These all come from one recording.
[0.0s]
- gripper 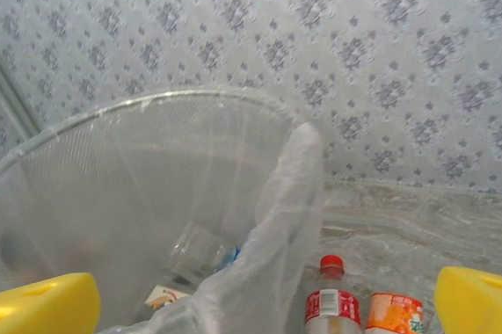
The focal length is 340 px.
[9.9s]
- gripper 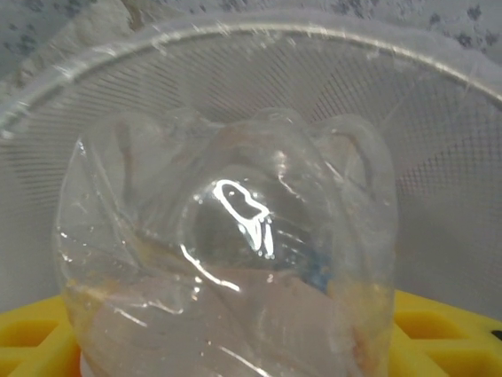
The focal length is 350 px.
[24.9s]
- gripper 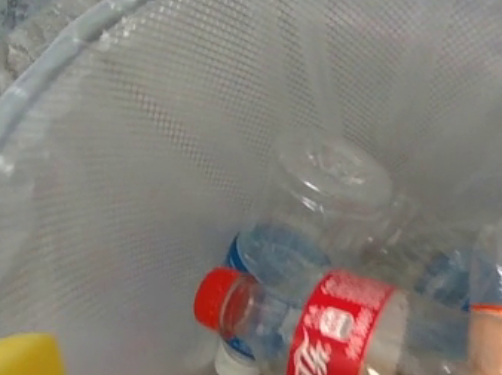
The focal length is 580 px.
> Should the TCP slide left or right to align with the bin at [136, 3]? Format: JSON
{"result": "left"}
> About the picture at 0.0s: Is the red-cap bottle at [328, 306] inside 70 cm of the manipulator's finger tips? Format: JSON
{"result": true}
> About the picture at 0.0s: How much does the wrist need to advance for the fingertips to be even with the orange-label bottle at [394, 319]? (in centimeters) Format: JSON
{"result_cm": 18.5}
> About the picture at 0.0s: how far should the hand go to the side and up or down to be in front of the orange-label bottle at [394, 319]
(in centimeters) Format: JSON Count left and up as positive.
{"left_cm": -14.0, "up_cm": -24.0}
